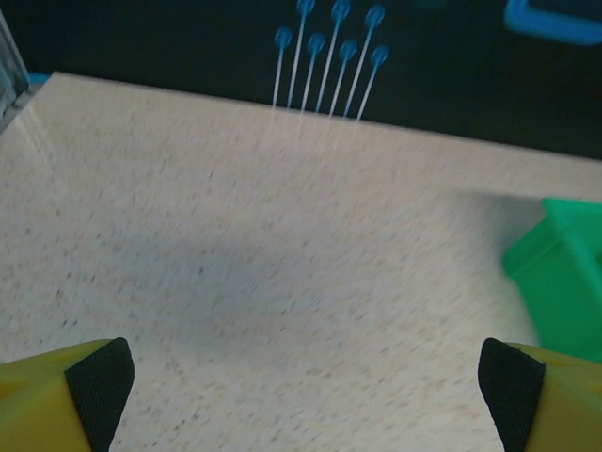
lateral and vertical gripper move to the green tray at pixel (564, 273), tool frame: right by 21.1 centimeters, down by 9.7 centimeters
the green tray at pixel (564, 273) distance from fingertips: 29.6 centimeters
